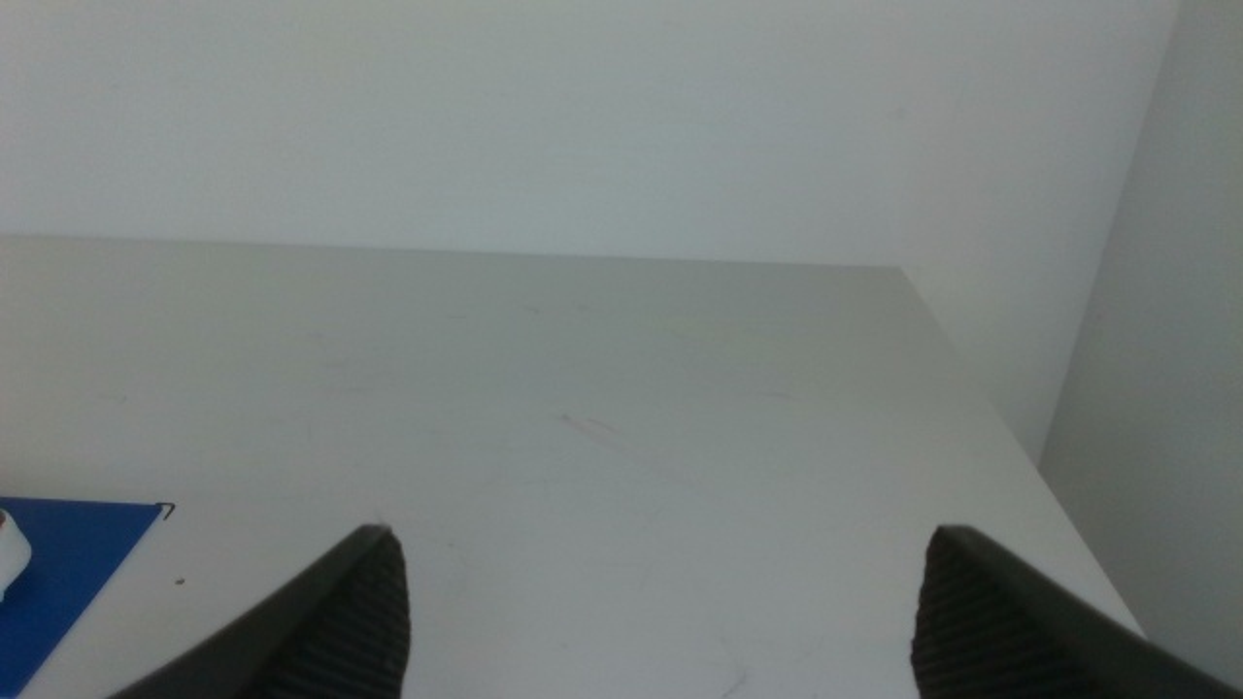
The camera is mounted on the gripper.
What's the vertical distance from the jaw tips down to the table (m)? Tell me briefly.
I'd estimate 0.166 m.
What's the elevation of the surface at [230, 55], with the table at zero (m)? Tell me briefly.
Its height is 0.134 m.
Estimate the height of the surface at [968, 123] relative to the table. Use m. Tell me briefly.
It's 0.114 m up.
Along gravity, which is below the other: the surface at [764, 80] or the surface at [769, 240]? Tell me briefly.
The surface at [769, 240] is lower.
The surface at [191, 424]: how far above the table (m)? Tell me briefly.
Its height is 0.000 m.
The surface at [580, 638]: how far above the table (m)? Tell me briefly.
Its height is 0.000 m.
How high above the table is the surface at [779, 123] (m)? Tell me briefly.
It's 0.107 m up.
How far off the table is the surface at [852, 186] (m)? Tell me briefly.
Its height is 0.064 m.
